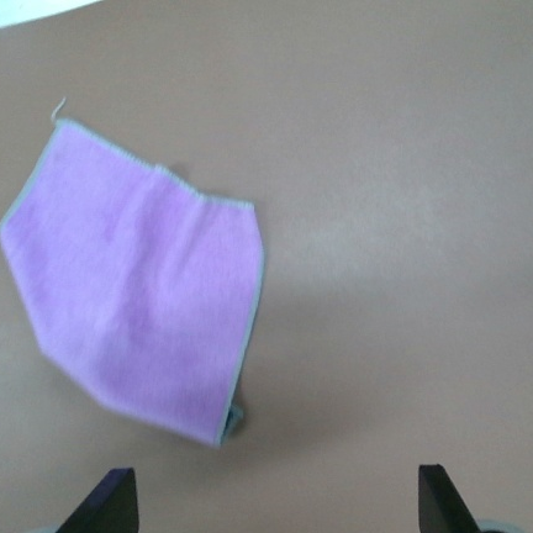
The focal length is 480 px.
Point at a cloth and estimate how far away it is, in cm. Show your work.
Position in the image: (138, 270)
Endpoints: (2, 223), (248, 338)
Size in pixels = √((248 - 2)² + (338 - 223)²) = 272 px
True size ≈ 21.8 cm
Depth = focal length · true size / size in pixels = 480 · 21.8 / 272 = 38.5 cm
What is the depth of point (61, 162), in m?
0.38
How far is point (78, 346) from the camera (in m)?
0.38
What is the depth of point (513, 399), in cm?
39.0
